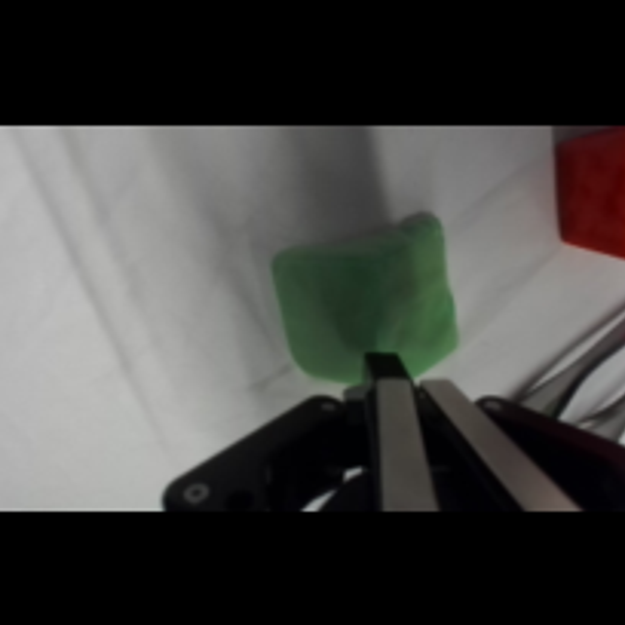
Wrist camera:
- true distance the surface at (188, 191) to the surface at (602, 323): 256 millimetres.
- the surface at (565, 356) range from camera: 234 millimetres.
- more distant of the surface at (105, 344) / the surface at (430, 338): The surface at (105, 344).
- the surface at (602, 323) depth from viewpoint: 227 millimetres.
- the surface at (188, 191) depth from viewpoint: 204 millimetres.
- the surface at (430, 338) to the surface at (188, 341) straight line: 146 millimetres.
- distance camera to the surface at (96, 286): 222 millimetres.
